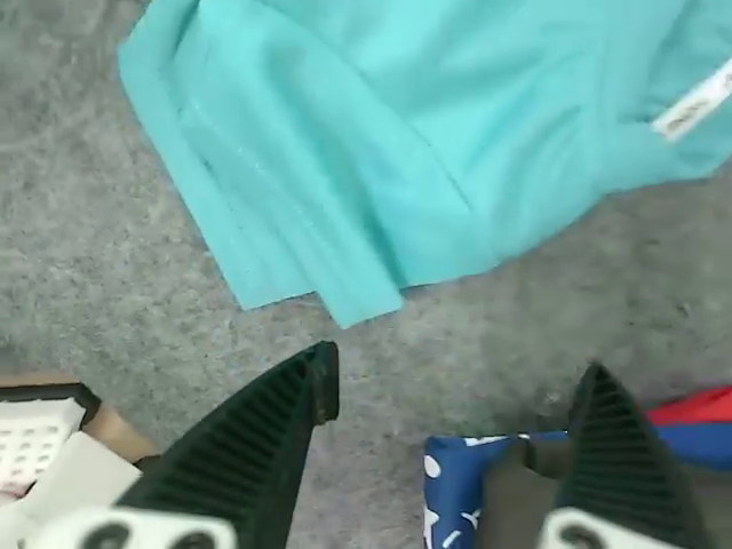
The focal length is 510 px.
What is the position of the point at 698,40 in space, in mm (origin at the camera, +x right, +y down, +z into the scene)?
(116, -85, 186)

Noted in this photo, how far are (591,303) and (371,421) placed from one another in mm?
122

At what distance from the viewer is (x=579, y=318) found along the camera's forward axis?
0.24 metres

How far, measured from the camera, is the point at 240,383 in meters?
0.25

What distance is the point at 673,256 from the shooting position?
230 mm

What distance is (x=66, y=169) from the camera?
0.679 feet

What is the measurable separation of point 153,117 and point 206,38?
3.7 cm

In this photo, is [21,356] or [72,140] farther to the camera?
[21,356]

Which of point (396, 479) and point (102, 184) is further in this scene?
point (396, 479)

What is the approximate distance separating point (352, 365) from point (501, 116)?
0.13 m

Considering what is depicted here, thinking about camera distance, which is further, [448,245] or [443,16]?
[448,245]

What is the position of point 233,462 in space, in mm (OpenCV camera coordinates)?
(-25, 33, 90)

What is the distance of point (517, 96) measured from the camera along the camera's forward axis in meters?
0.20

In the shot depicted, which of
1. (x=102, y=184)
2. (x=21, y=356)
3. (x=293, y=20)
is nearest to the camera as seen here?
(x=293, y=20)

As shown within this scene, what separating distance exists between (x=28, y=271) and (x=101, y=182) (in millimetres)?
56

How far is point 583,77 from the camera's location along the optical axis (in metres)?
0.19

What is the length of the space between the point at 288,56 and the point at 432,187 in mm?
72

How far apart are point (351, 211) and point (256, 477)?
13.5 cm

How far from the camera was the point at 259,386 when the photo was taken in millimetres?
109

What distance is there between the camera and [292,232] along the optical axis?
21.5 centimetres

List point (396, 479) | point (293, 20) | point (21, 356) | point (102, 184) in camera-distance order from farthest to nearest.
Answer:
point (396, 479) > point (21, 356) > point (102, 184) > point (293, 20)

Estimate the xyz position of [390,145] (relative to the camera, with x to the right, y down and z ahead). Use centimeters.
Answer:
(0.5, -5.1, 20.2)

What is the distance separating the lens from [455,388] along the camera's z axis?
0.839 ft
